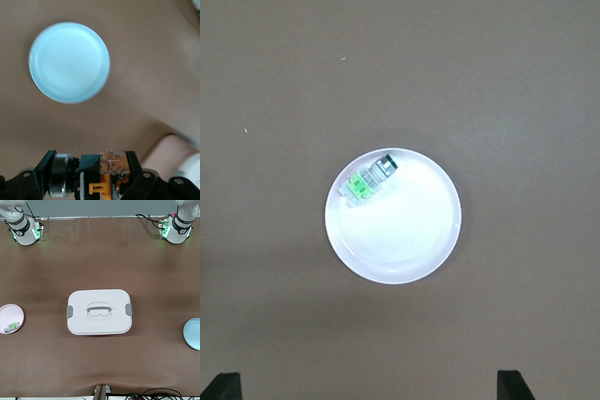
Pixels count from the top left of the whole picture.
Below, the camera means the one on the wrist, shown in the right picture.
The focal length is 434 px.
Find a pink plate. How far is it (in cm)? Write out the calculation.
Pixel: (408, 242)
Edge pixels: (344, 264), (441, 168)
Span in pixels = √((441 − 344)² + (264 − 168)²) = 136 px
Actual span ≈ 18.6 cm
Depth = focal length × actual span / span in pixels = 434 × 18.6 / 136 = 59.4 cm
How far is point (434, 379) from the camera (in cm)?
62.2
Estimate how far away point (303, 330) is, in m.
0.62
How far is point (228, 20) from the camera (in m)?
0.59
